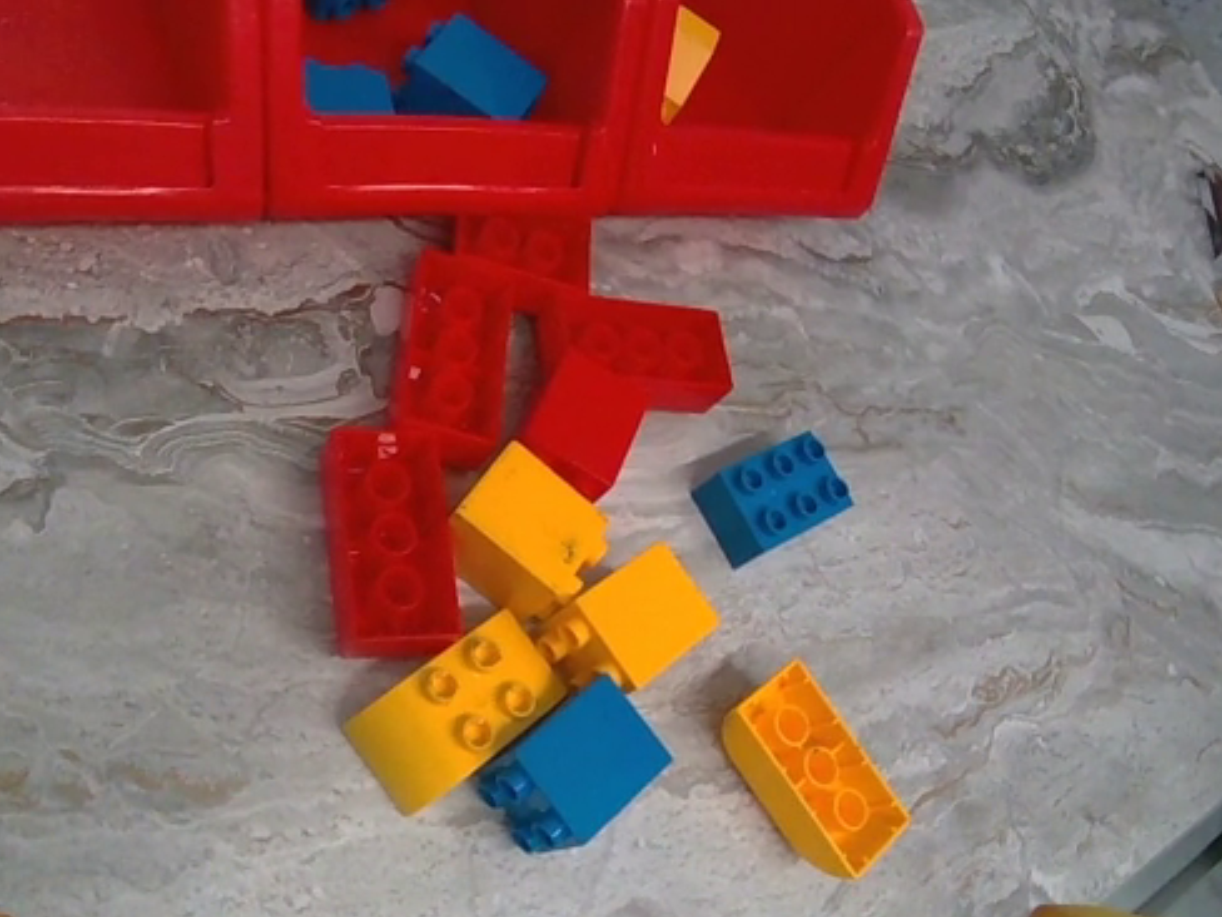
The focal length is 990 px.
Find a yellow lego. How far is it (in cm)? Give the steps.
Position in the image: (444, 722)
Edge pixels: (375, 773), (539, 653)
Span in pixels = √((539 - 375)² + (773 - 653)²) = 203 px
Actual span ≈ 5.8 cm
Distance = focal length × actual span / span in pixels = 990 × 5.8 / 203 = 28.3 cm
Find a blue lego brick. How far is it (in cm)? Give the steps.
Position in the image: (772, 497)
Edge pixels: (751, 457), (793, 537)
Span in pixels = √((793 - 751)² + (537 - 457)²) = 90 px
Actual span ≈ 3.1 cm
Distance = focal length × actual span / span in pixels = 990 × 3.1 / 90 = 34.1 cm
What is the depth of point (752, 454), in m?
0.341
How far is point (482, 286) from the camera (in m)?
0.320
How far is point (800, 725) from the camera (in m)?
0.315
